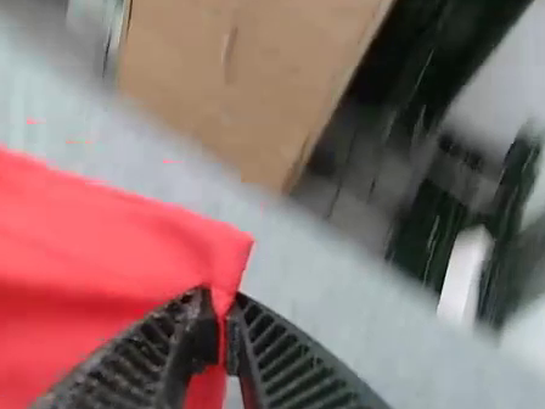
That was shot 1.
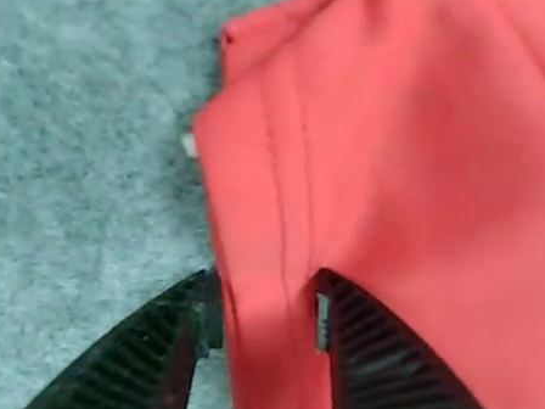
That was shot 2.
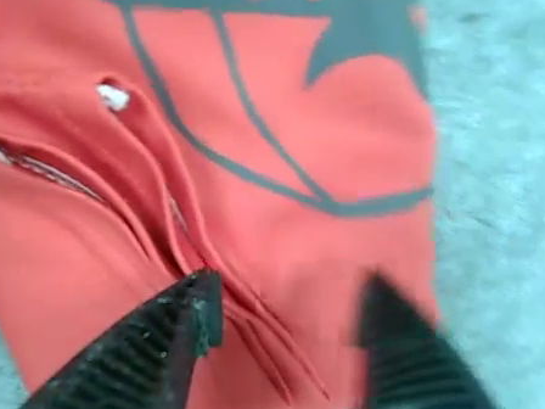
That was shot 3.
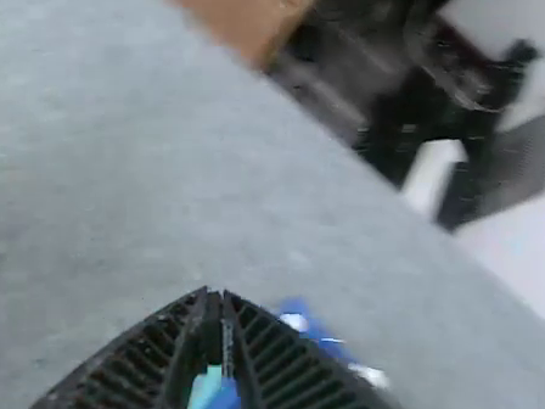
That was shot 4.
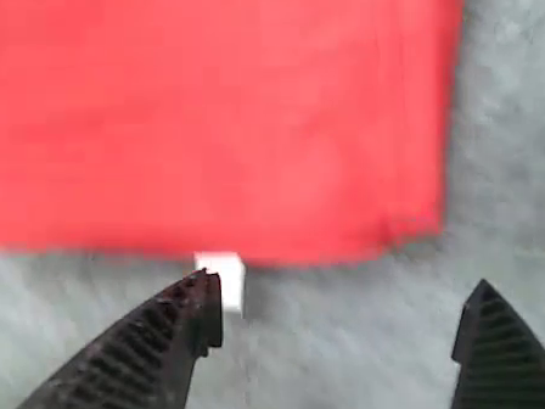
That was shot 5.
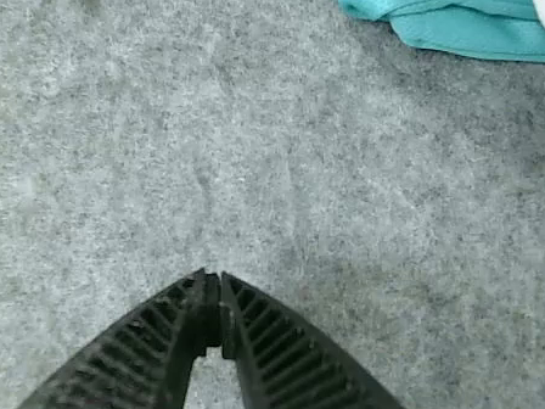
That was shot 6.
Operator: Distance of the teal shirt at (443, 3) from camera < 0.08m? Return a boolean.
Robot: False
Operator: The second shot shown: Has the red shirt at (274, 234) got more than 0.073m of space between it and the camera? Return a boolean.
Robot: True
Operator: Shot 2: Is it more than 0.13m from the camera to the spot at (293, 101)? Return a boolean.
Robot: False
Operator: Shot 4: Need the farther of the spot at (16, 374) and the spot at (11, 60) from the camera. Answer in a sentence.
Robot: Ranking the spot at (16, 374) and the spot at (11, 60) by depth, the farther comes out as the spot at (11, 60).
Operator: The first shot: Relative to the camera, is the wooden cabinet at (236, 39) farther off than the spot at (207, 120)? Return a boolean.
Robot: False
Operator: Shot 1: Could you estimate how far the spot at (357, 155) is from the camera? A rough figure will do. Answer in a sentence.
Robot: From where the picture was taken, the spot at (357, 155) is about 1.5m away.
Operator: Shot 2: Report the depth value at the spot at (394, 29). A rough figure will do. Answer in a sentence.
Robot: Along the camera's viewing axis, the spot at (394, 29) is 0.1m out.
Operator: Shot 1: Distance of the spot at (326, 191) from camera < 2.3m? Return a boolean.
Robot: True
